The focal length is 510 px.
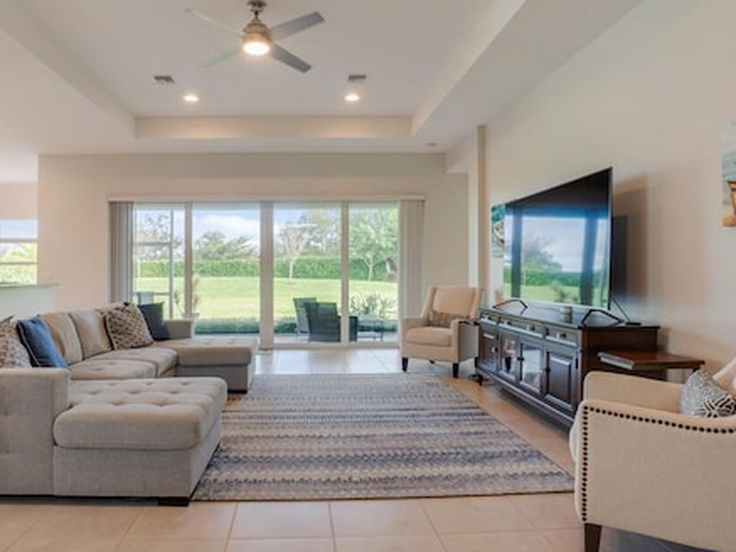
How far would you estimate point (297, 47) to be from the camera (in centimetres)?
426

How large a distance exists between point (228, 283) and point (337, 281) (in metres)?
1.55

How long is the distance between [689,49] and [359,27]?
7.18 ft

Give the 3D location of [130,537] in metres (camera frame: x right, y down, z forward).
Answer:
(-0.97, 1.07, 2.01)

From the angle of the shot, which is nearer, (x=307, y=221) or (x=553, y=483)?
(x=553, y=483)

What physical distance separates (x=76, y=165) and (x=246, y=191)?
92.8 inches

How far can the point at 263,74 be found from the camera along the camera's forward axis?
4.76 metres

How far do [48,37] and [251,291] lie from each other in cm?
402

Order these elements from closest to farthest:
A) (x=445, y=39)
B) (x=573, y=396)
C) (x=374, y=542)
(x=374, y=542) < (x=573, y=396) < (x=445, y=39)

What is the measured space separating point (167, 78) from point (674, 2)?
406cm

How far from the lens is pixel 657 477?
1.87 m

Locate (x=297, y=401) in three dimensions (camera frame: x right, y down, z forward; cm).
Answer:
(-59, 103, 416)

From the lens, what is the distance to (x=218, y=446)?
3.02m

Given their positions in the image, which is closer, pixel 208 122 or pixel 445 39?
pixel 445 39

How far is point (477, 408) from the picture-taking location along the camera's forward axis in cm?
409

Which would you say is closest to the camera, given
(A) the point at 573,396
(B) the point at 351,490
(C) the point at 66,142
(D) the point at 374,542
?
(D) the point at 374,542

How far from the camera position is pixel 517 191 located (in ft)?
16.6

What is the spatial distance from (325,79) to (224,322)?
12.3ft

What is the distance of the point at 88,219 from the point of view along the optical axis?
6672mm

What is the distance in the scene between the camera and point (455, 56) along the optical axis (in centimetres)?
449

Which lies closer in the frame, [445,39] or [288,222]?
[445,39]

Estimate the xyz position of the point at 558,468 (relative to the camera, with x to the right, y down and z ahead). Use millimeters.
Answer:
(1020, 1046, 2894)

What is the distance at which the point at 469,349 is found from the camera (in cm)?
537
